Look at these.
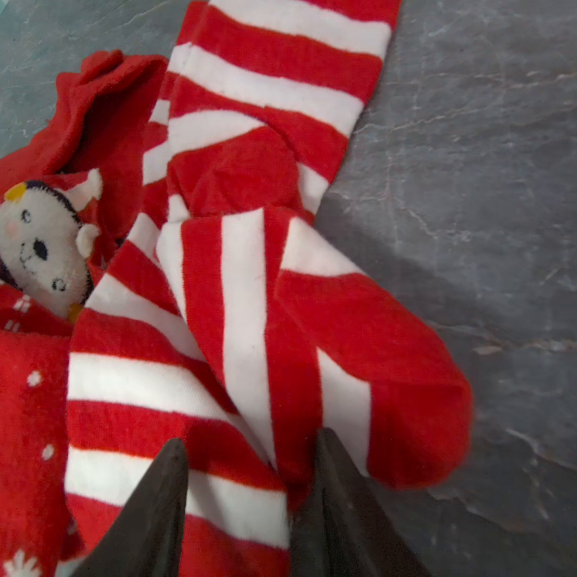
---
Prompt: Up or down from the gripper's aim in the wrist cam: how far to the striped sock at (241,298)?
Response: up by 0.036 m

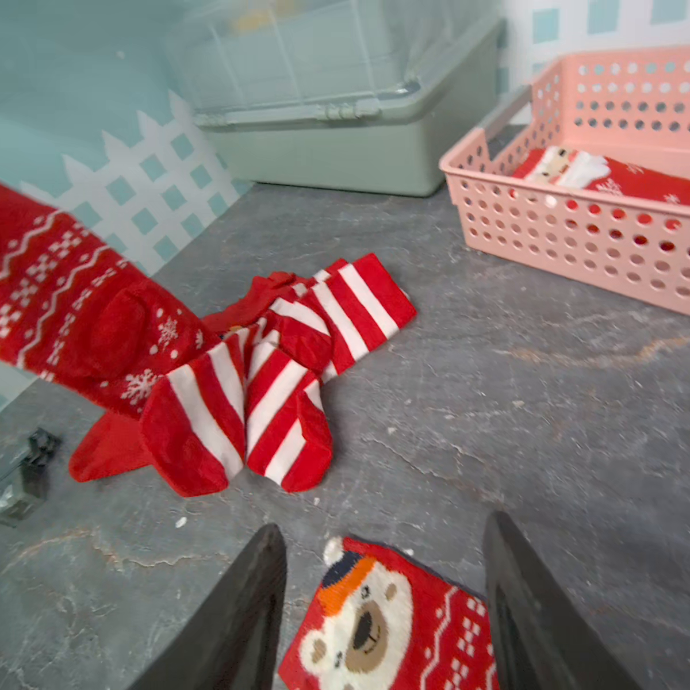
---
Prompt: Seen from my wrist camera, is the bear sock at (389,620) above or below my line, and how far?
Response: down by 0.124 m

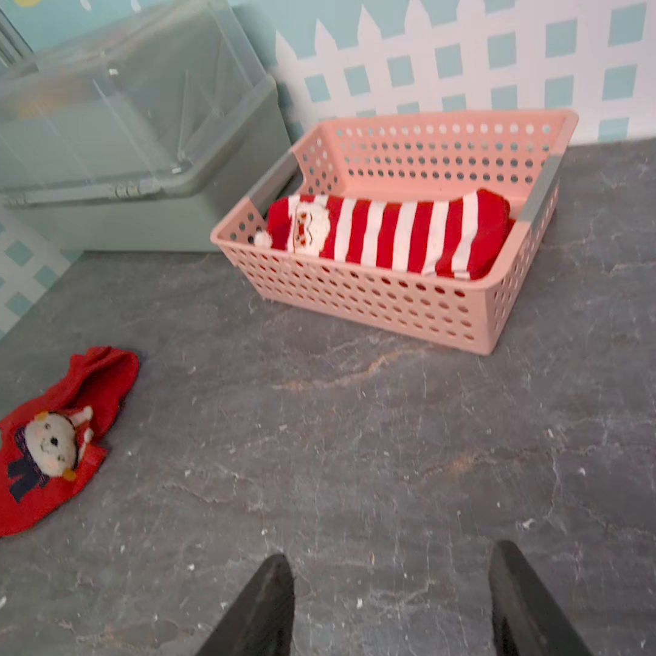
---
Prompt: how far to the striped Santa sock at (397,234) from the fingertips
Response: 0.324 m

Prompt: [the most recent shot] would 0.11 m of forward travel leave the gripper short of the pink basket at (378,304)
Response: yes

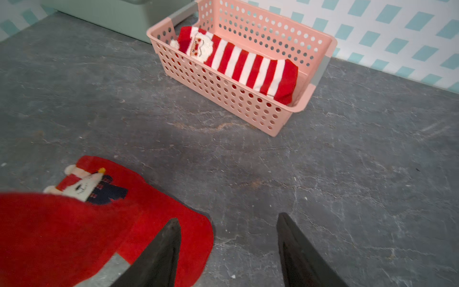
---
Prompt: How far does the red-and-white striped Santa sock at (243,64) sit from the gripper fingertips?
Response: 0.286 m

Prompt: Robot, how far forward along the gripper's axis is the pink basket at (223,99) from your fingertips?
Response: 0.230 m

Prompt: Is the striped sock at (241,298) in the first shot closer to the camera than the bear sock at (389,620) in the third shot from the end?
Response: yes

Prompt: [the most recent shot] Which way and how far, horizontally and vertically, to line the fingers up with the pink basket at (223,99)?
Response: left by 0.006 m / up by 0.018 m

